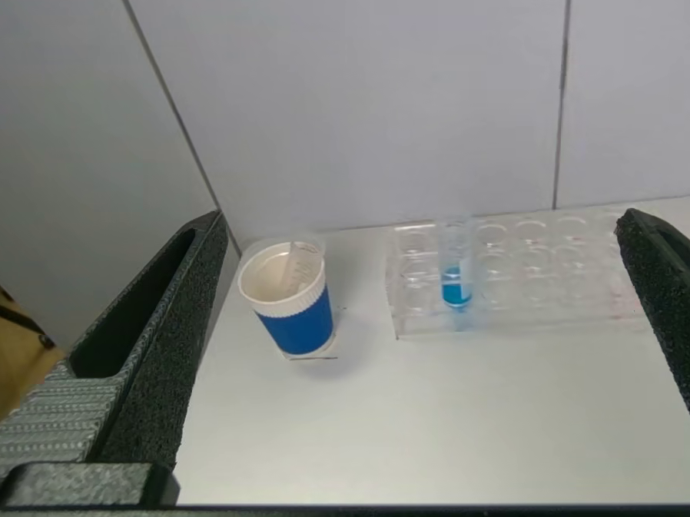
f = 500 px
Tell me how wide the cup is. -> 6.9 cm.
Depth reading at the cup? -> 43.7 cm.
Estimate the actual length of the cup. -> 11.3 cm.
